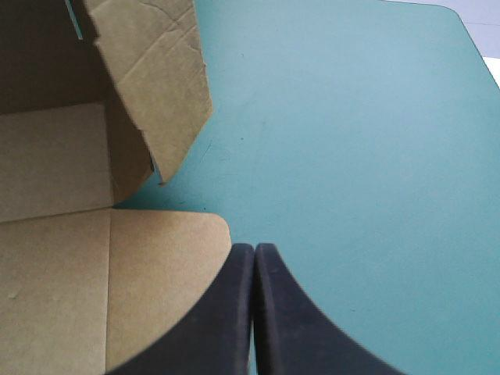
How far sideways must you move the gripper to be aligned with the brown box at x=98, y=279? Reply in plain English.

Taken left-right from the claw, the brown box at x=98, y=279 is located 4.6 inches to the left.

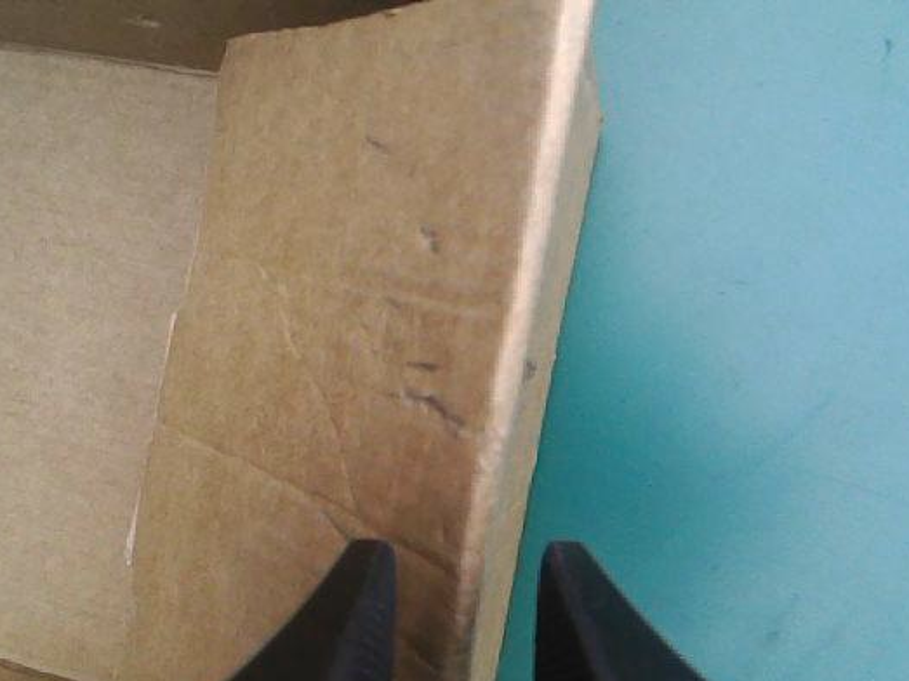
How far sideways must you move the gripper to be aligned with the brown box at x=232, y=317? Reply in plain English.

Taken left-right from the claw, the brown box at x=232, y=317 is located 1.9 inches to the left.

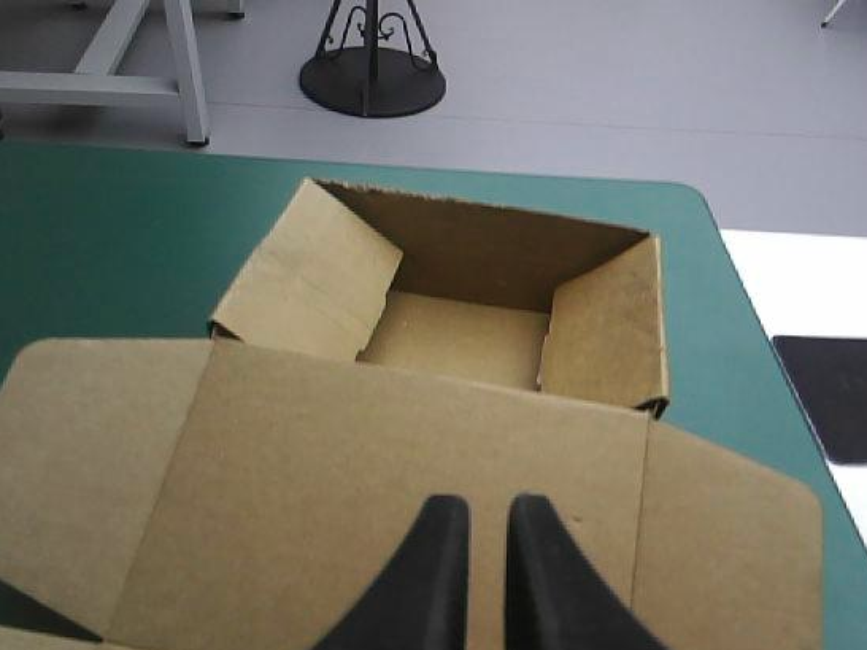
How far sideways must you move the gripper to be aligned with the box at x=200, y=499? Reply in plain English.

Taken left-right from the claw, the box at x=200, y=499 is located 6.3 inches to the left.

